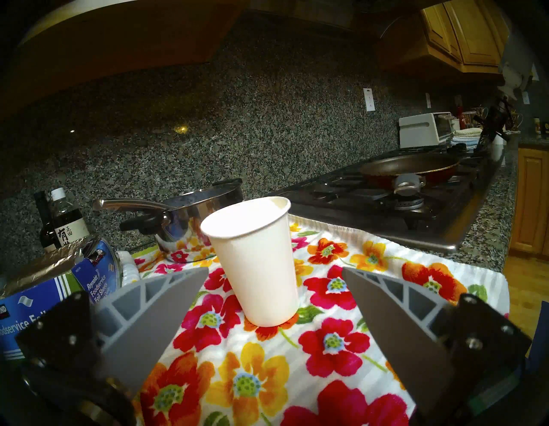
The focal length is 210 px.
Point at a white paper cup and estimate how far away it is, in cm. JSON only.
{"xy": [248, 233], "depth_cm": 14.8}
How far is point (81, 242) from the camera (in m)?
0.267
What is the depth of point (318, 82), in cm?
78.1
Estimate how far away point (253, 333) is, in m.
0.186
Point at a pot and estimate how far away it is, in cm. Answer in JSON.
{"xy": [403, 175], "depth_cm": 31.6}
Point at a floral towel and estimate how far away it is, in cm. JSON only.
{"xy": [317, 368], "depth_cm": 13.9}
